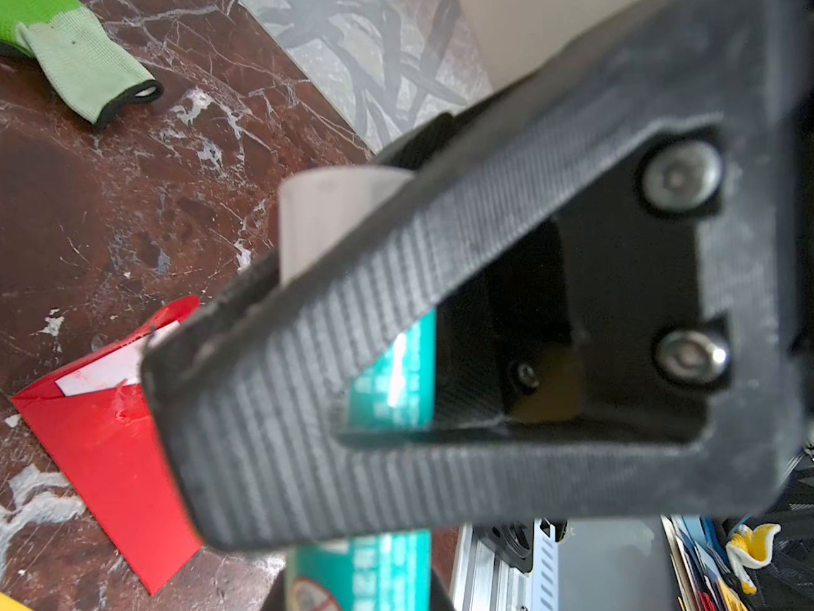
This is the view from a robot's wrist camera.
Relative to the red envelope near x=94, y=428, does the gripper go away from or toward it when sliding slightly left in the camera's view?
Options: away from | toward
toward
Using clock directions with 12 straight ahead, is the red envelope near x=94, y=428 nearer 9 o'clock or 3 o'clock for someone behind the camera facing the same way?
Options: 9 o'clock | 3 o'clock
9 o'clock
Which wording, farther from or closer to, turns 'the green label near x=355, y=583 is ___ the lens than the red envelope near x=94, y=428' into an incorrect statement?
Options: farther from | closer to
farther from
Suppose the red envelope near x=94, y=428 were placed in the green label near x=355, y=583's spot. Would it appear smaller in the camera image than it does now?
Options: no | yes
no
